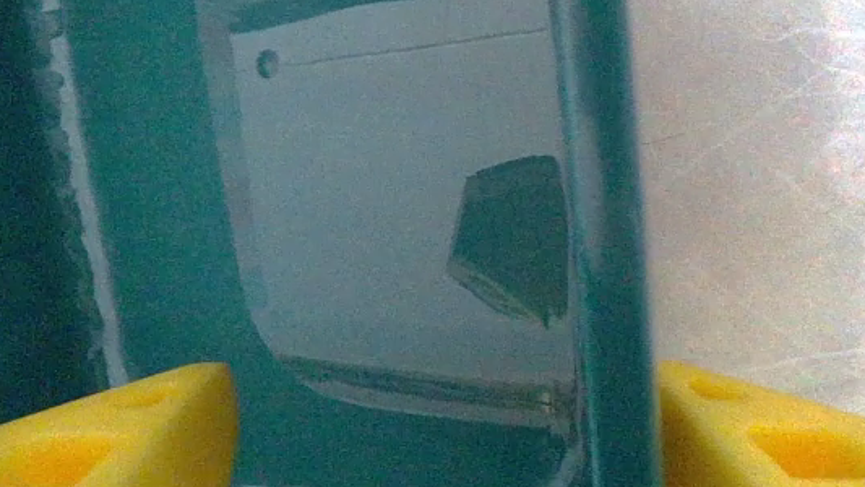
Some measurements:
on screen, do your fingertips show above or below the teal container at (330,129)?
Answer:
below
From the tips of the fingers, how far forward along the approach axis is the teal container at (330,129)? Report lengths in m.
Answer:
0.059 meters
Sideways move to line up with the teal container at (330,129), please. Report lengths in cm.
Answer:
left 2.1 centimeters
